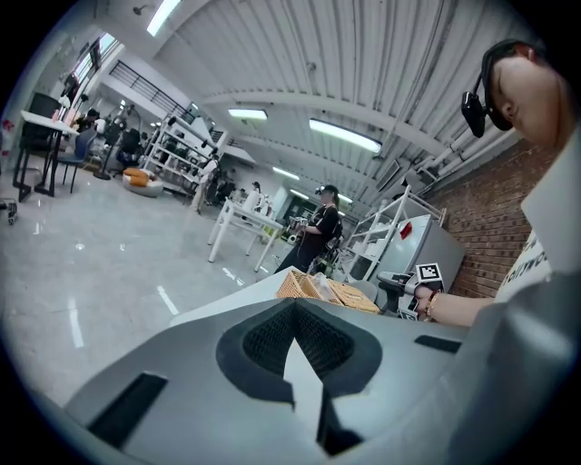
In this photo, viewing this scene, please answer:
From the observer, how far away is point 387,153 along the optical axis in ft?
6.99

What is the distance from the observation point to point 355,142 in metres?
1.83

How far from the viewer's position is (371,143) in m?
1.66

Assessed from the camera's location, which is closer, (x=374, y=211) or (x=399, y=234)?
(x=399, y=234)

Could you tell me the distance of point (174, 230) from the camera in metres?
1.69

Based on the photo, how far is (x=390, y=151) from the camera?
200.7 cm

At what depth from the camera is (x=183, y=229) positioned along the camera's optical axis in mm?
1884

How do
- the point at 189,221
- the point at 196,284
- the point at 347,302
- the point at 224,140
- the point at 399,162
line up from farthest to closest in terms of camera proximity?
the point at 224,140, the point at 189,221, the point at 399,162, the point at 196,284, the point at 347,302

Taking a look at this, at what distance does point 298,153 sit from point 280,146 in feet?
2.17

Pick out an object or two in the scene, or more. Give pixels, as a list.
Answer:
- box [322, 291]

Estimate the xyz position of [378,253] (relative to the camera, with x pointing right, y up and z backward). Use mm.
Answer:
(967, -266, -1403)

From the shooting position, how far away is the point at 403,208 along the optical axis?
1.36 metres

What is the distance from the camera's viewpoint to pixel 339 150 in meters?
2.91

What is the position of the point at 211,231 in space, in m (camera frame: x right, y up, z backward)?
(-1.596, -0.012, -2.447)

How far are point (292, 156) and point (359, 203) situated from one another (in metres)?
2.76

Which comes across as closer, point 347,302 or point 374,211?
point 347,302

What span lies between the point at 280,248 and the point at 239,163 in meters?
3.64

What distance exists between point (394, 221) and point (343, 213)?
327.6cm
